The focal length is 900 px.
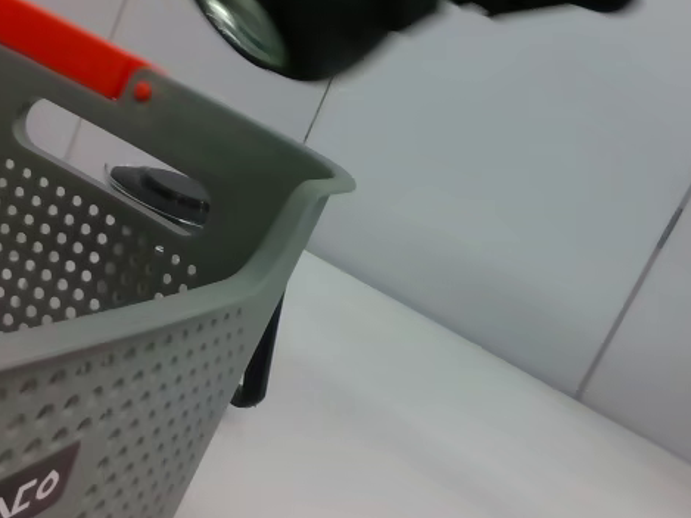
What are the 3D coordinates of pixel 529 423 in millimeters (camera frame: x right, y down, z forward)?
(156, 139, 762)

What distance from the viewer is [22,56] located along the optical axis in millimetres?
440

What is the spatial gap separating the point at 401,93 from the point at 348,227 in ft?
0.503

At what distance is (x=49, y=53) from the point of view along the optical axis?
438 mm

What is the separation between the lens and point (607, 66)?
0.833 meters

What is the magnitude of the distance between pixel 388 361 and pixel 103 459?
1.612 feet

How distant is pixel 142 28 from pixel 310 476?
0.662m

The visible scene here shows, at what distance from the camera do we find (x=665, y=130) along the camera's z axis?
32.21 inches

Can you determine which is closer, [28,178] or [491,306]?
[28,178]

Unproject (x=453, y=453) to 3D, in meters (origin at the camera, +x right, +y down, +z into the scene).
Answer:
(0.076, 0.138, 0.637)

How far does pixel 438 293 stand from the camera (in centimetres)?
92.8

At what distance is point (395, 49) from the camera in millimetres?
917

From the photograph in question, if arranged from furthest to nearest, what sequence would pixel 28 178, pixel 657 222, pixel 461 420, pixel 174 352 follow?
pixel 657 222
pixel 461 420
pixel 28 178
pixel 174 352

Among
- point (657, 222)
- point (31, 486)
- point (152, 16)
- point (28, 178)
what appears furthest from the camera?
point (152, 16)

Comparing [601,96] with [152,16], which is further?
[152,16]

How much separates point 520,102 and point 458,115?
0.210ft

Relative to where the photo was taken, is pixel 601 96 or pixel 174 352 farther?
pixel 601 96

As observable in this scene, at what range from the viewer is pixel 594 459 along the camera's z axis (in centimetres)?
74.4

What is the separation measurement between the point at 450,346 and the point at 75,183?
499 millimetres

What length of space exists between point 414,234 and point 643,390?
0.887ft

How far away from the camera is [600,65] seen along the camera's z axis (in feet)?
2.743

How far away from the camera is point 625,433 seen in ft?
2.772

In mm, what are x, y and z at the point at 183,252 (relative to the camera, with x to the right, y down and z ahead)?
(-75, -3, 418)
